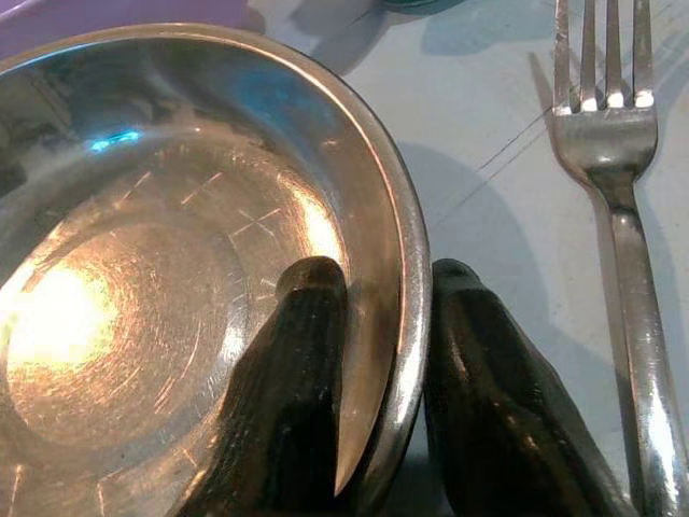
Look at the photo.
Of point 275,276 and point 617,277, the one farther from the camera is point 275,276.
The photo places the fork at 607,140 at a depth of 4.4 inches.
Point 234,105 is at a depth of 5.0 inches.
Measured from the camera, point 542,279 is 4.0 inches away.
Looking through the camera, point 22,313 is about 5.2 inches away.
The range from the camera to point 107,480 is 4.2 inches.
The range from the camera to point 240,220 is 5.1 inches.
